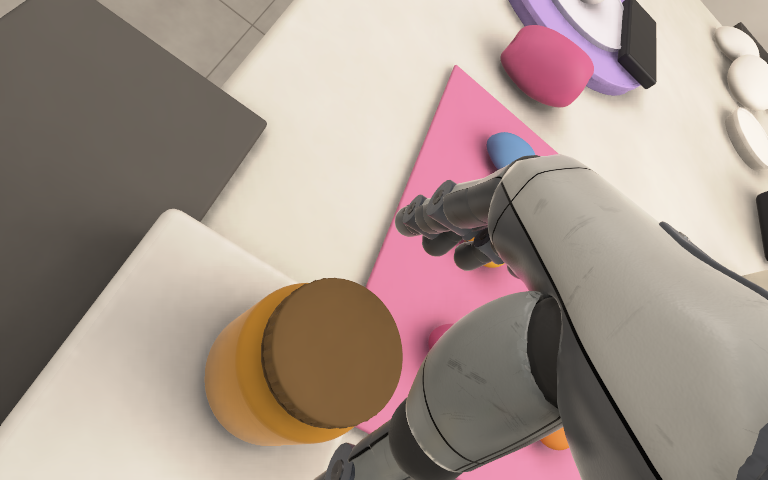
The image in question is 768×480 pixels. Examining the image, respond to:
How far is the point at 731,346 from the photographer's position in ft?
0.22

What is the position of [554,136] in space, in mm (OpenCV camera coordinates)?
(239, -145, 684)

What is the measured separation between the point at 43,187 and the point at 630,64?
2.787 feet

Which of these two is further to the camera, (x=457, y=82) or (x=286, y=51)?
(x=457, y=82)

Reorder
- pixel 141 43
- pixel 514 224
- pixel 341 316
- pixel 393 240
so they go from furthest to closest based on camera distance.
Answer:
pixel 393 240 > pixel 141 43 > pixel 341 316 > pixel 514 224

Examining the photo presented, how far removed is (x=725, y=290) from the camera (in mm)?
78

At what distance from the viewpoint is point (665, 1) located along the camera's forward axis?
1.18 metres

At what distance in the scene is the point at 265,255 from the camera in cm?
38.4

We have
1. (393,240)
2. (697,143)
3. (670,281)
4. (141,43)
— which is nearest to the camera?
(670,281)

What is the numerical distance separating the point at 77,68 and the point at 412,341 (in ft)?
1.07

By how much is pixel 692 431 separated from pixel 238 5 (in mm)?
1602

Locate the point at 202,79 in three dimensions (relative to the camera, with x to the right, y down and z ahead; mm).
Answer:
(-147, -130, 395)

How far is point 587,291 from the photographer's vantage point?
0.09 meters

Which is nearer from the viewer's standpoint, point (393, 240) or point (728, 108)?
point (393, 240)

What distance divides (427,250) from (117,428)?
17.1 cm

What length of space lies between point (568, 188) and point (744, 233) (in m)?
1.05

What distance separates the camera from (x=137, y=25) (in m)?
1.23

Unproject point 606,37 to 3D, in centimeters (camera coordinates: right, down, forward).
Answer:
(37.3, -34.0, 82.0)

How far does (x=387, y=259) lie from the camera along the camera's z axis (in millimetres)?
437

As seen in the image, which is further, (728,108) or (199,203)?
(728,108)

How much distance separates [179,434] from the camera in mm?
248

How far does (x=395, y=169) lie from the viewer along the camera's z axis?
0.49 meters

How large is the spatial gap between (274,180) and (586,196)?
1.099 feet
